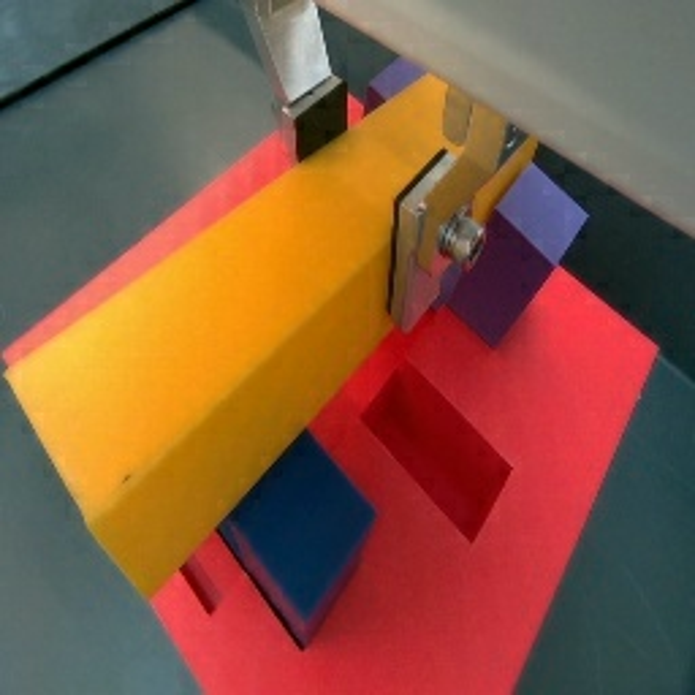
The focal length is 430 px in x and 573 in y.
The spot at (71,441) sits 0.080 metres from the camera.
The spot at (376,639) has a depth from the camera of 0.155 metres.
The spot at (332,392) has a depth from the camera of 0.129 metres.
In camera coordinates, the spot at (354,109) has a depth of 0.283 metres.
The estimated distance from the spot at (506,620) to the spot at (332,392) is 0.100 metres.
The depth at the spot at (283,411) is 0.110 metres.
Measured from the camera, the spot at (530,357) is 0.211 metres away.
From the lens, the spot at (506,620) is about 0.161 metres away.
